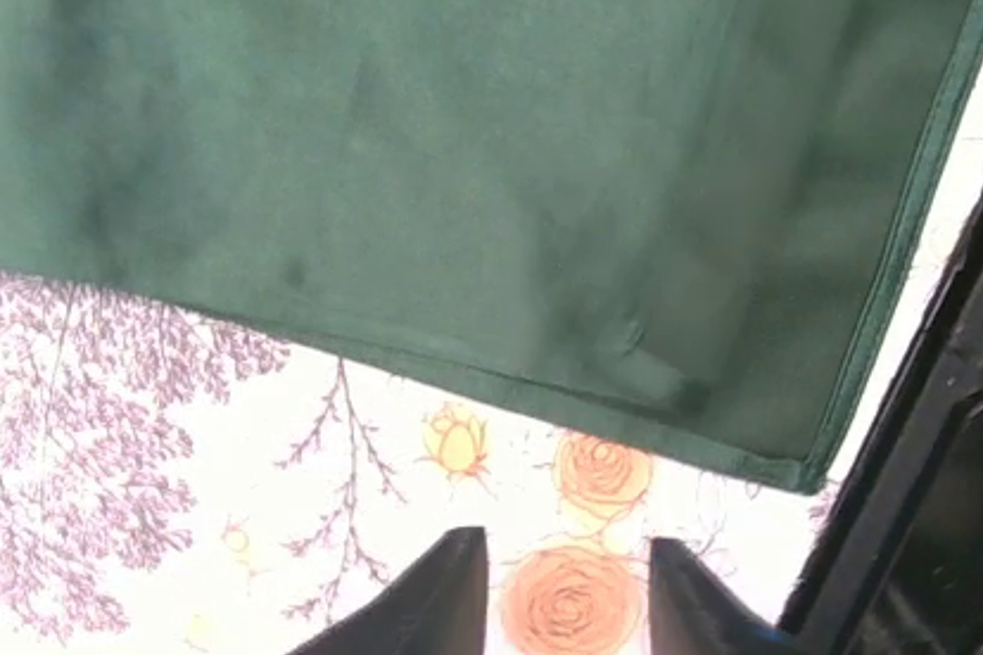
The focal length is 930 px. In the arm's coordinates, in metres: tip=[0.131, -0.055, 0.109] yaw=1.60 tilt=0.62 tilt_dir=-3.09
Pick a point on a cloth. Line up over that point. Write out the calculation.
Cloth: pixel (573, 148)
Spot straight below the gripper: (575, 418)
Gap right in the picture ≈ 0.000 m
Gap up in the picture ≈ 0.067 m
Picture right, in the arm's axes = (cos(yaw), sin(yaw)) = (cos(1.60), sin(1.60)) = (-0.029, 1.000)
Picture up, in the arm's axes = (-sin(yaw), cos(yaw)) = (-1.000, -0.029)
Move = gap right × picture right + gap up × picture up = 0.000 × (-0.029, 1.000) + 0.067 × (-1.000, -0.029) = (-0.067, -0.002) m
Target = tip + move = (0.131, -0.055) + (-0.067, -0.002) = (0.064, -0.057) m
Distance to move = √((-0.067)² + (-0.002)²) = 0.067 m
Lined up to begin with (within 0.02 m)? 0.067 ≥ 0.02, so no
